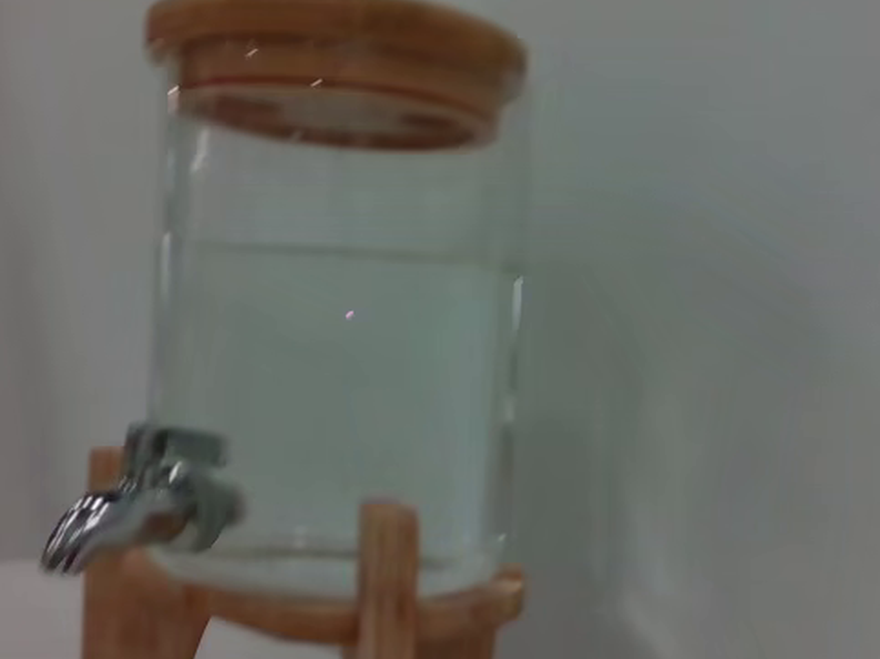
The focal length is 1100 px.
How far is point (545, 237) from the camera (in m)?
0.569
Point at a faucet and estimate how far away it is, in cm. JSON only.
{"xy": [170, 499], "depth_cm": 39.8}
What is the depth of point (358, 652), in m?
0.387
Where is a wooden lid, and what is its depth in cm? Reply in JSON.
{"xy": [327, 66], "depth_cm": 39.4}
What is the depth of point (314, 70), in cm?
39.5
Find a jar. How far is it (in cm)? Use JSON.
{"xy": [339, 272], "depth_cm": 40.1}
